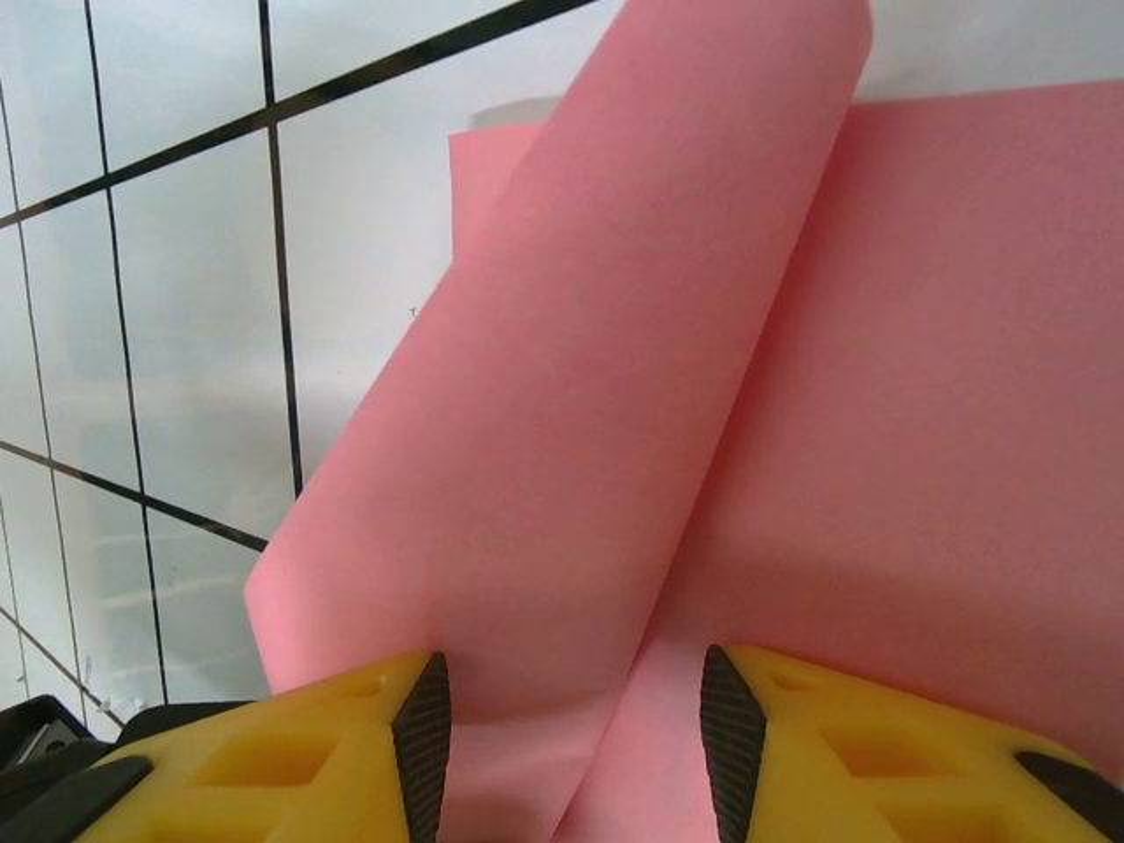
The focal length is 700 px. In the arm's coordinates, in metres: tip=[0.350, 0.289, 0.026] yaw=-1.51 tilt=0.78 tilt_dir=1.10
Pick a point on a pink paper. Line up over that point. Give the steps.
Pink paper: at (494, 513)
Going straight down, the gripper lands at: (579, 683)
Offset right in the picture ≈ -0.006 m
Offset up in the picture ≈ 0.024 m
Picture right, in the arm's axes = (cos(yaw), sin(yaw)) = (cos(-1.51), sin(-1.51)) = (0.061, -0.998)
Picture up, in the arm's axes = (-sin(yaw), cos(yaw)) = (0.998, 0.061)
Move = offset right × picture right + offset up × picture up = -0.006 × (0.061, -0.998) + 0.024 × (0.998, 0.061) = (0.024, 0.007) m
New position = tip + move = (0.350, 0.289) + (0.024, 0.007) = (0.374, 0.296) m
Length of the move = √(0.024² + 0.007²) = 0.025 m
Lined up before the move (within 0.02 m)? 0.025 ≥ 0.02, so no
